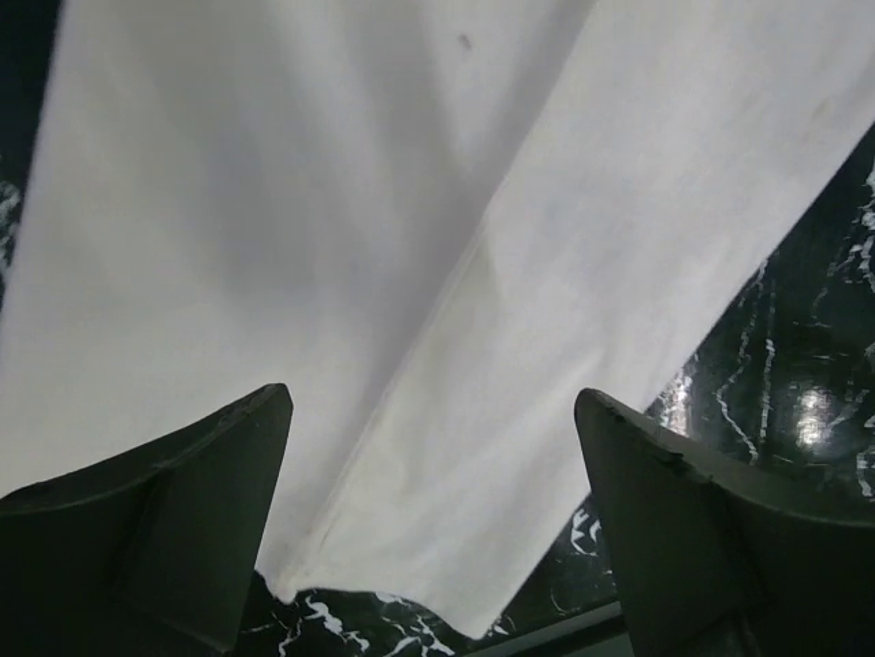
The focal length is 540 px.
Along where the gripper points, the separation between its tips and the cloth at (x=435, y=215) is 6.8 centimetres.
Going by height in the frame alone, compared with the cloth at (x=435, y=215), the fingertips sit lower.
